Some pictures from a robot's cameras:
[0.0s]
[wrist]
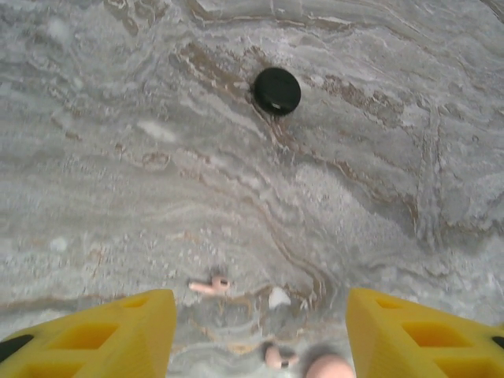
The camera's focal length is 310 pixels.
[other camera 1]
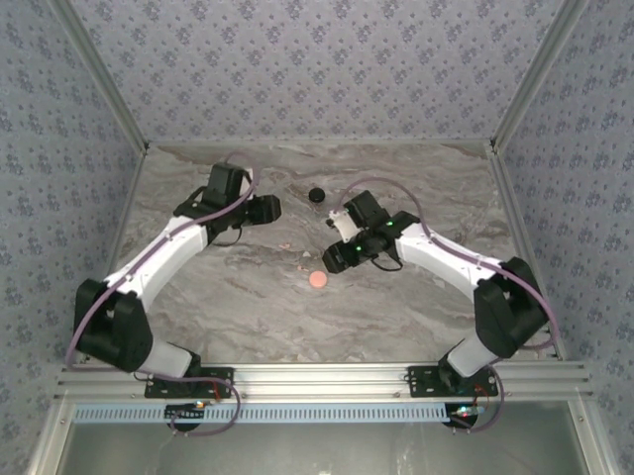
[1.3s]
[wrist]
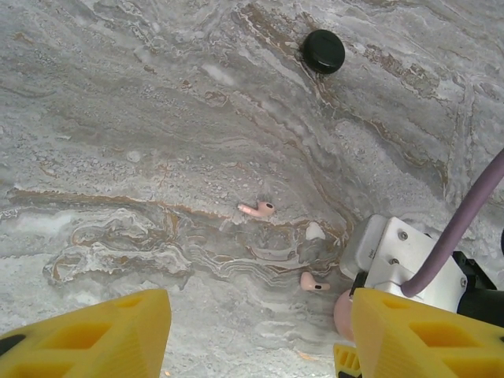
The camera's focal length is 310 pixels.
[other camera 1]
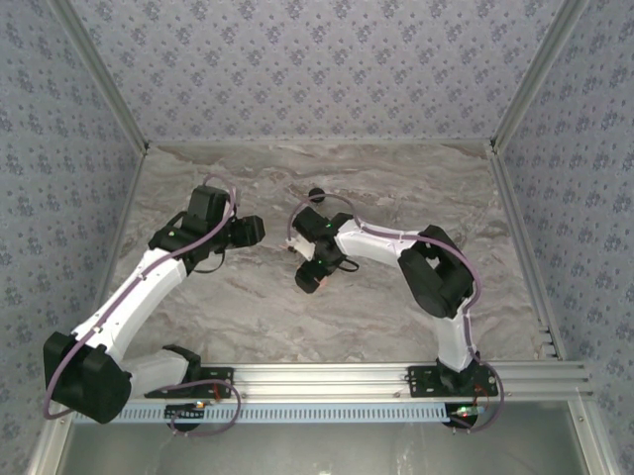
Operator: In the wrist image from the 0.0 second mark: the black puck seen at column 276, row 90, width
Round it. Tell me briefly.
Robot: Approximately 5cm.
